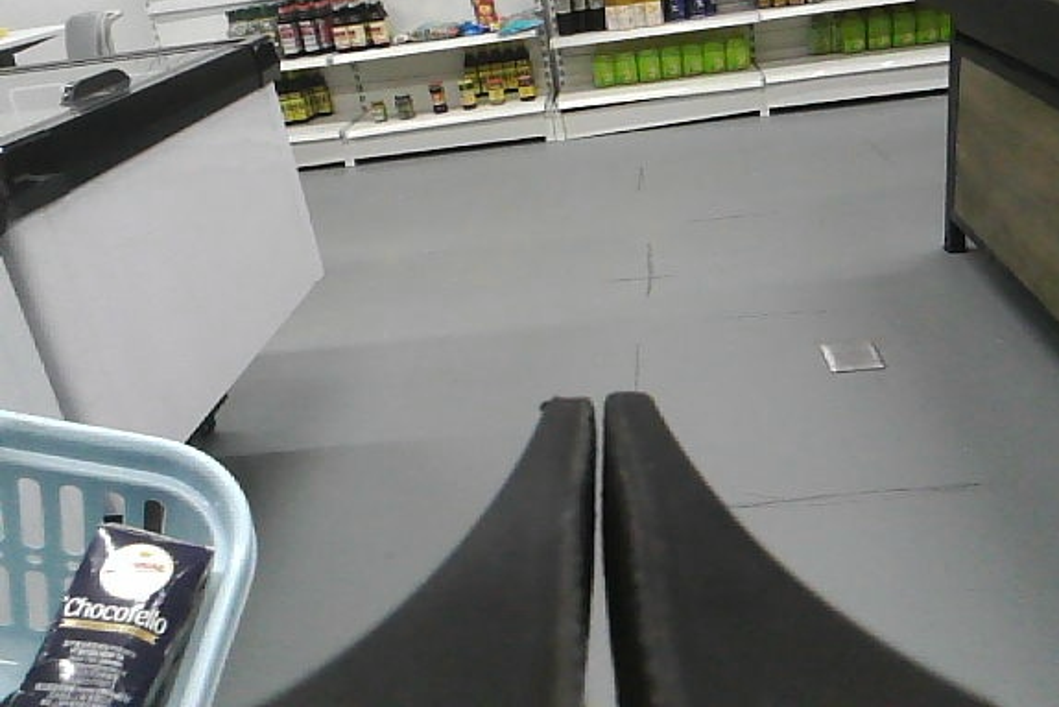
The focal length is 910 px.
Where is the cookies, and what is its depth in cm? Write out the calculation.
Location: (111, 617)
Edges: (63, 603), (173, 665)
Span in pixels = √((173 - 63)² + (665 - 603)²) = 126 px
Actual span ≈ 4.3 cm
Distance from the camera = focal length × actual span / span in pixels = 910 × 4.3 / 126 = 31.1 cm
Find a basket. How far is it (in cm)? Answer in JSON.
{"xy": [194, 514], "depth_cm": 36.7}
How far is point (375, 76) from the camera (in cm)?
430.5
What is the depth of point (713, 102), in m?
3.921
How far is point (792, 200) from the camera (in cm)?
293.7
